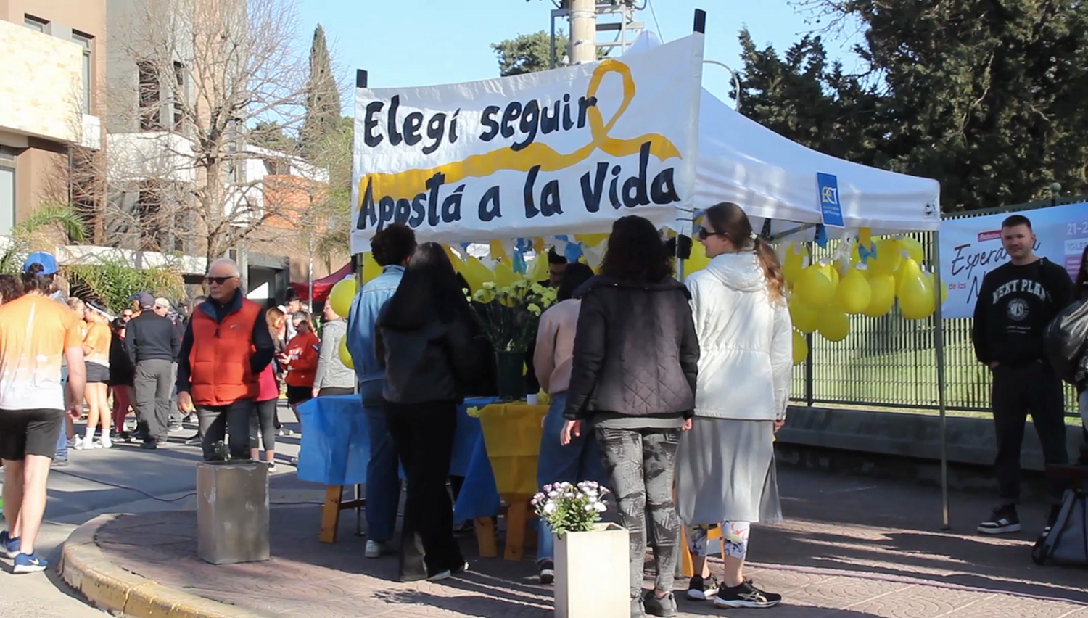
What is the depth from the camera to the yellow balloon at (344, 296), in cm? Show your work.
Edges: (352, 275), (337, 314)
Real size across the line of sight ≈ 33.3 cm
Size in the image = √((352 - 337)² + (314 - 275)²) = 42 px
Focal length ≈ 1170 px
Depth = focal length · real size / size in the image = 1170 · 33.3 / 42 = 927.6 cm
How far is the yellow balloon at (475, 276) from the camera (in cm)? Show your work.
Edges: (465, 260), (481, 287)
Real size across the line of sight ≈ 23.6 cm
Size in the image = √((481 - 465)² + (287 - 260)²) = 31 px
Depth = focal length · real size / size in the image = 1170 · 23.6 / 31 = 890.7 cm
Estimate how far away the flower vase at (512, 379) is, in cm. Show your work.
Edges: (509, 351), (512, 400)
Real size across the line of sight ≈ 29.4 cm
Size in the image = √((512 - 509)² + (400 - 351)²) = 49 px
Depth = focal length · real size / size in the image = 1170 · 29.4 / 49 = 702.0 cm
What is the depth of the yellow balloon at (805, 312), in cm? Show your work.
Edges: (798, 295), (798, 329)
Real size across the line of sight ≈ 25.2 cm
Size in the image = 329 - 295 = 34 px
Depth = focal length · real size / size in the image = 1170 · 25.2 / 34 = 867.2 cm
